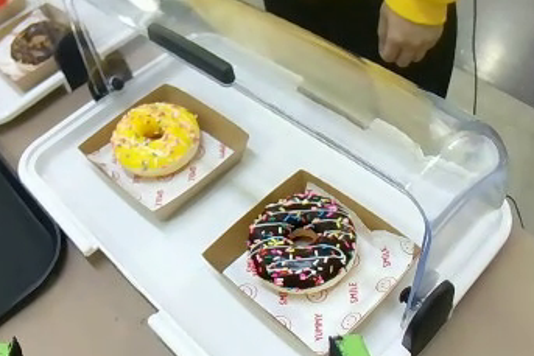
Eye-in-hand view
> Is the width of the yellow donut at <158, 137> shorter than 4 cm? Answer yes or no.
No
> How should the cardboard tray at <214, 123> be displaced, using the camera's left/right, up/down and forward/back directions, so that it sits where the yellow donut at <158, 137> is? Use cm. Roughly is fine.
6 cm to the left / 2 cm down / 1 cm back
